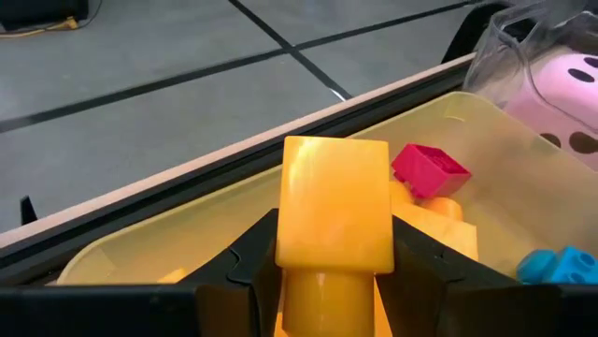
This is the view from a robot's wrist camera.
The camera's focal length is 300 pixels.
Q: Report the point-to-point distance between the spot at (373, 197) and the yellow brick at (336, 211). Give it in cm. Just the number.
A: 1.1
Q: How far off is the spot at (177, 303) from whoever took this picture? Give it in cm. Just the number.
A: 3.5
Q: Could you estimate how far the yellow brick at (336, 211) is from the camera? Give it in cm. Just the number.
A: 8.2
Q: Which is at a greater distance from the camera, the spot at (577, 187) or the spot at (539, 86)?
A: spot at (539, 86)
Q: The spot at (373, 197) and the spot at (71, 173): which one is nearer to the camera?
A: spot at (373, 197)
